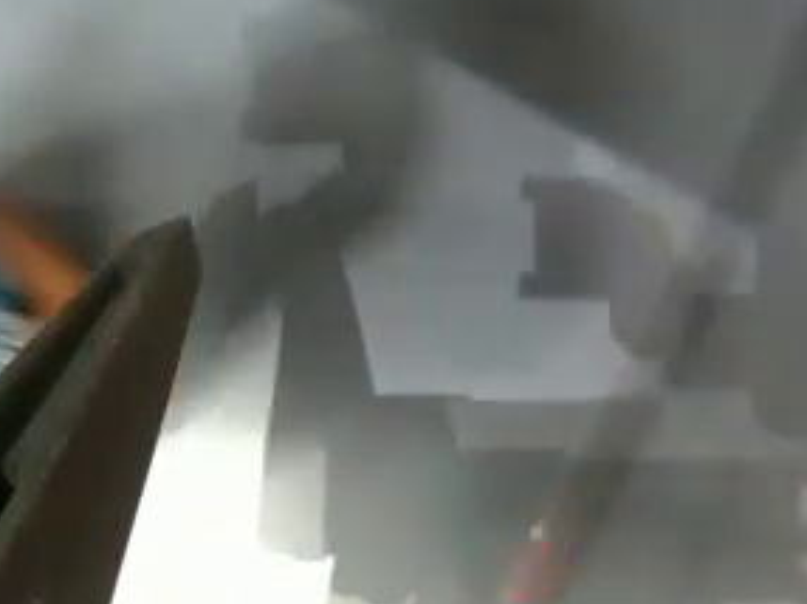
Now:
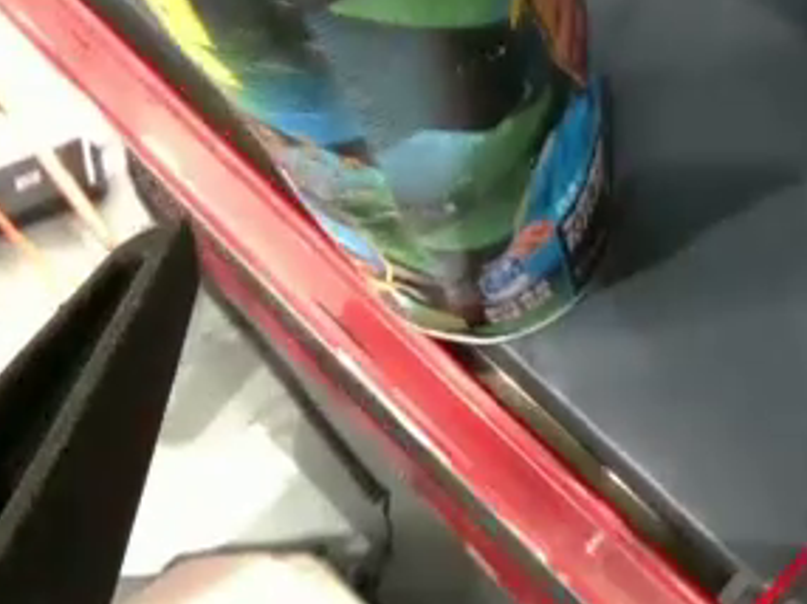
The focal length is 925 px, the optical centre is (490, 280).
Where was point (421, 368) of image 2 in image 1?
out of view
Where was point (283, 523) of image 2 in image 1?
hidden
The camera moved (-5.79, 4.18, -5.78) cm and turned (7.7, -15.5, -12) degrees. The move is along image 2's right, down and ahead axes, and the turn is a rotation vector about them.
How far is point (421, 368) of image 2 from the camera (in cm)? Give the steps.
Match in image 1: out of view, so can't triangulate
Estimated depth ≈ 24.3 cm
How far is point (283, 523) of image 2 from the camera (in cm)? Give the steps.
Match in image 1: hidden, so can't triangulate
Estimated depth ≈ 105.9 cm
